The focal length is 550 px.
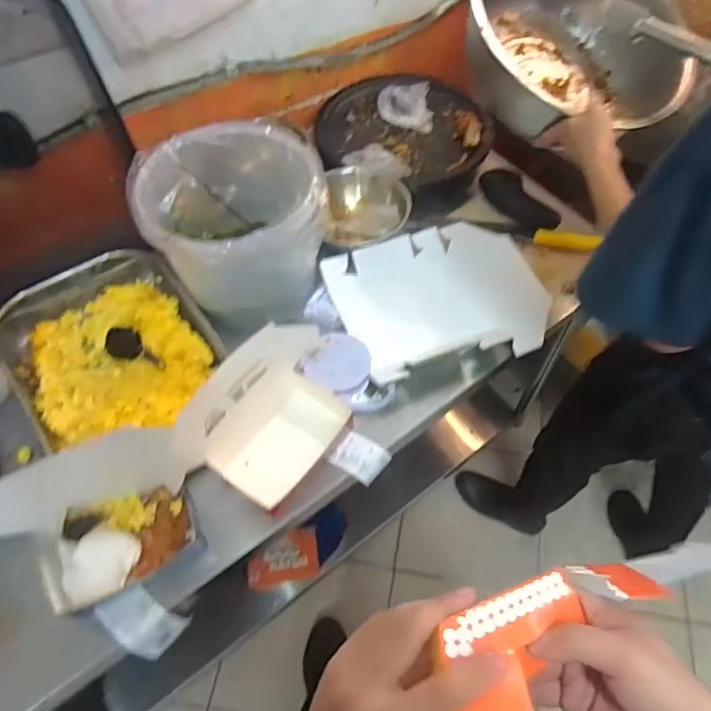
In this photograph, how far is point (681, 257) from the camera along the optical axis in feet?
1.611

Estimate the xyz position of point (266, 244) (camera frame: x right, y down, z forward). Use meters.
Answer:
(-0.117, -0.149, 0.754)

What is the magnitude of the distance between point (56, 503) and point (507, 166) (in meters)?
0.985

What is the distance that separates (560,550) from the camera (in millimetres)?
1547

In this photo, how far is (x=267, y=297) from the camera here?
0.870 meters

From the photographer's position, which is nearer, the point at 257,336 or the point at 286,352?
the point at 257,336

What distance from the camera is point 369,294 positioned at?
95.2 centimetres

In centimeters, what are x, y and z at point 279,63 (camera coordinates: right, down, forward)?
(-14.4, -56.8, 109.6)

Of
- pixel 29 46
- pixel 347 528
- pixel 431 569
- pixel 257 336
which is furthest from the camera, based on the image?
pixel 431 569

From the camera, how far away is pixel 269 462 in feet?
2.691

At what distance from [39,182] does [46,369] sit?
0.351m

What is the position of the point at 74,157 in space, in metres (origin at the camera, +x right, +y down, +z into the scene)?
(-0.492, -0.348, 1.014)

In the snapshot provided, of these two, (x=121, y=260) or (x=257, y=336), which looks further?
(x=121, y=260)

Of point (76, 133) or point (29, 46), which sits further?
point (76, 133)

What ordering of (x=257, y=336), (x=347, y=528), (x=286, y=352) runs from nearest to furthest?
(x=257, y=336)
(x=286, y=352)
(x=347, y=528)

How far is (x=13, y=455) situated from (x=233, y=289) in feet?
1.340

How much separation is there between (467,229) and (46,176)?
29.53 inches

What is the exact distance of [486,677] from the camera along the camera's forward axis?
1.058ft

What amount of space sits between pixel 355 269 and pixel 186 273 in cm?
27.5

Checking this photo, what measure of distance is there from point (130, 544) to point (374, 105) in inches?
38.57

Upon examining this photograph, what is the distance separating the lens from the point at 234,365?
28.23 inches

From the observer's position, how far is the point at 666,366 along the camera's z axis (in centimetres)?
69.9

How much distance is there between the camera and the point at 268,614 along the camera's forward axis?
1.342 m
